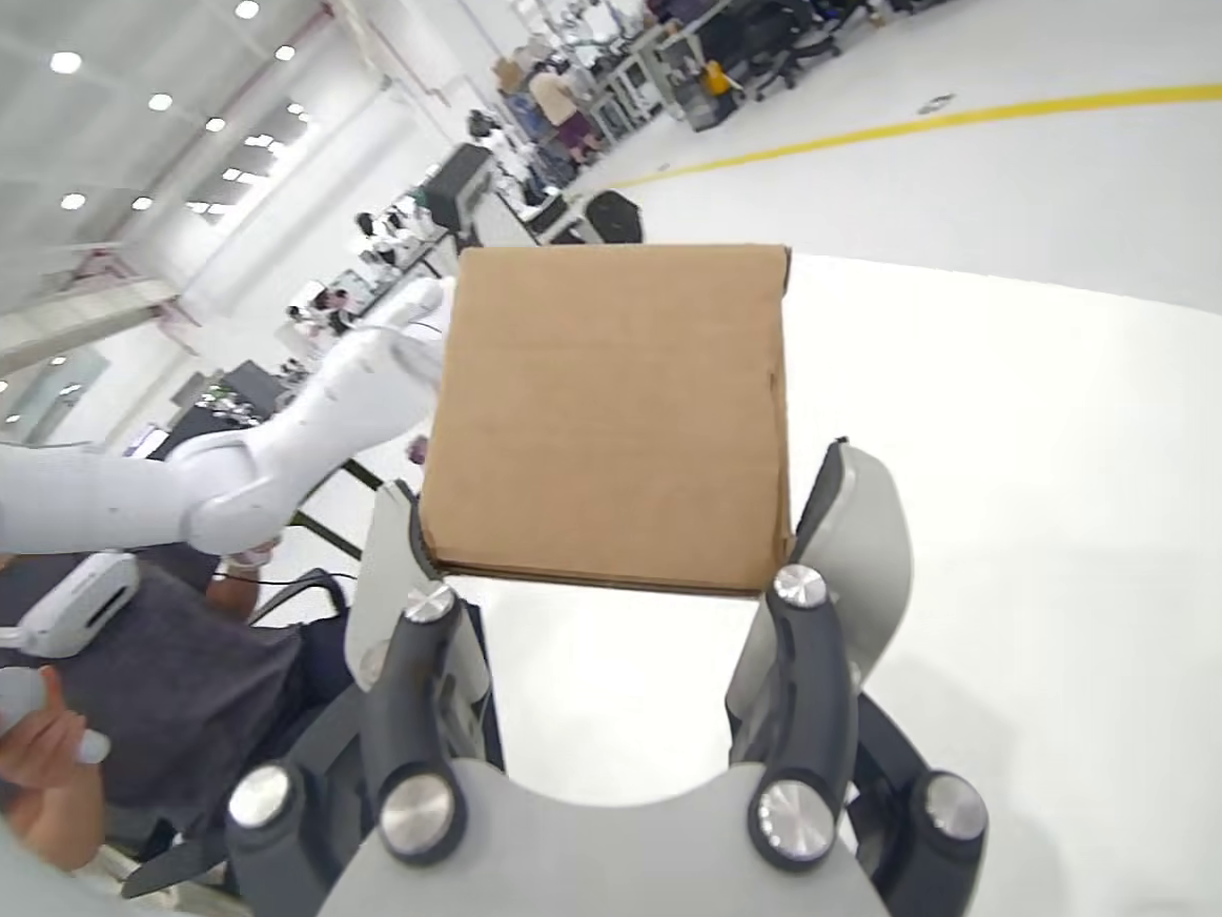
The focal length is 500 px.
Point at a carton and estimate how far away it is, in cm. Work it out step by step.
Position in the image: (612, 410)
Edge pixels: (434, 421), (787, 421)
Size in the image = 787 - 434 = 353 px
Physical size: about 8.0 cm
Distance = focal length * physical size / size in the image = 500 * 8.0 / 353 = 11.3 cm
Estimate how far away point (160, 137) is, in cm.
475.5
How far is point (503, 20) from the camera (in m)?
4.51
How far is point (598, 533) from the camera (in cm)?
10.5
